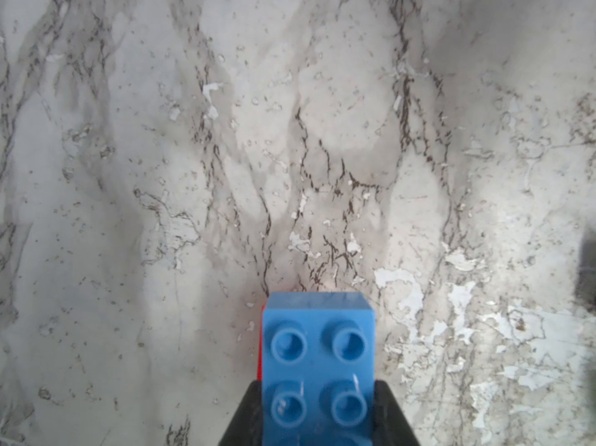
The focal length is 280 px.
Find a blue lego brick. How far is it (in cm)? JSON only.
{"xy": [317, 360], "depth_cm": 8.0}
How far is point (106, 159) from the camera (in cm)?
13.8
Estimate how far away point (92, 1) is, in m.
0.136
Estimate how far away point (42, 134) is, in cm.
14.0
